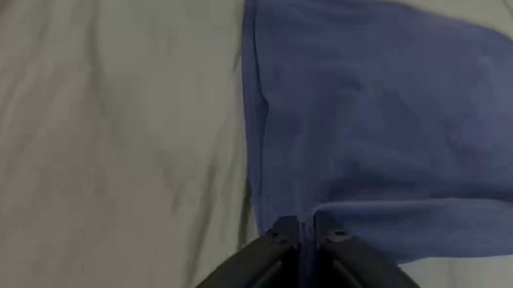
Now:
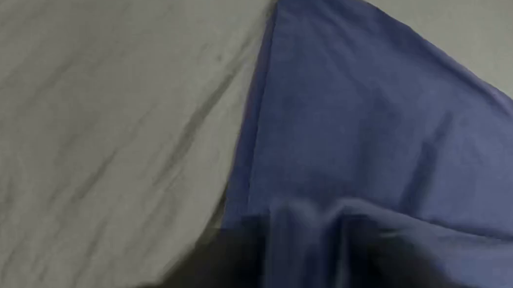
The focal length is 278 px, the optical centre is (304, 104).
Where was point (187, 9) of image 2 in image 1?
[147, 164]
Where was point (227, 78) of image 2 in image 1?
[202, 219]
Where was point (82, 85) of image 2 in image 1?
[90, 261]
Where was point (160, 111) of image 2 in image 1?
[157, 267]
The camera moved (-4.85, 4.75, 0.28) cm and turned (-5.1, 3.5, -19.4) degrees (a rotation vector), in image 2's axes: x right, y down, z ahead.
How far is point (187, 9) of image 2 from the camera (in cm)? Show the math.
Same point in image 1: (147, 164)
Lens distortion: too large to triangulate
Depth by eye ≈ 16.1 cm
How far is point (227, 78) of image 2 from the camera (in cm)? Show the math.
Same point in image 1: (202, 219)
Lens distortion: too large to triangulate
Depth by eye ≈ 15.8 cm
